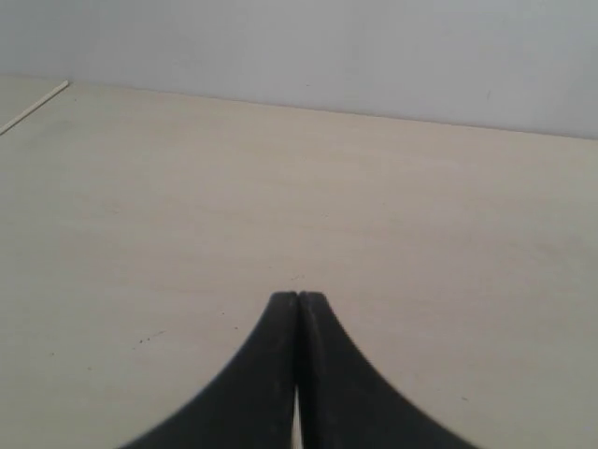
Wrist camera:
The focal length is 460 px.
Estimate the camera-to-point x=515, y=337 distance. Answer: The range from the camera to point x=515, y=337 is 13.7 inches.
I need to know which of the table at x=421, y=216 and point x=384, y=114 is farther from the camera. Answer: Of the two, the table at x=421, y=216 and point x=384, y=114, the farther is point x=384, y=114.
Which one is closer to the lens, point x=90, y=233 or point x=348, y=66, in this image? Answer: For point x=90, y=233 versus point x=348, y=66, closer to the camera is point x=90, y=233.
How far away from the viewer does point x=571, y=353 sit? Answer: Measured from the camera, point x=571, y=353 is 13.4 inches away.
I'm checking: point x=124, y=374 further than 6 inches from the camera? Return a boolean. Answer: true
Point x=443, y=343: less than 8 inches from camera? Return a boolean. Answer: false
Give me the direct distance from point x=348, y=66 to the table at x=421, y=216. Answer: A string stretched from point x=348, y=66 to the table at x=421, y=216 would measure 10.5 inches.
